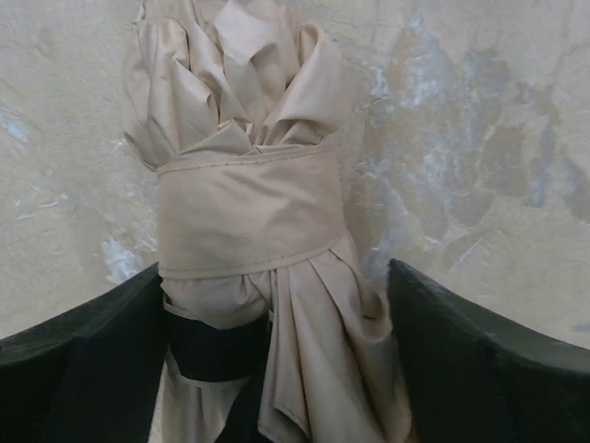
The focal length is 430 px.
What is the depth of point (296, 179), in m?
0.109
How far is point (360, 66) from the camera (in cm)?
15.2
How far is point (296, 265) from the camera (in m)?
0.111
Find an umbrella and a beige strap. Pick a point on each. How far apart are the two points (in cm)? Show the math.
Umbrella: pixel (234, 107), depth ≈ 9.9 cm
Beige strap: pixel (248, 208), depth ≈ 10.5 cm
Difference in the image plane ≈ 2.3 cm
Depth difference = 10.5 − 9.9 = 0.6 cm
Total distance = √(difference in the image plane² + depth difference²) = √(2.3² + 0.6²) = 2.4 cm
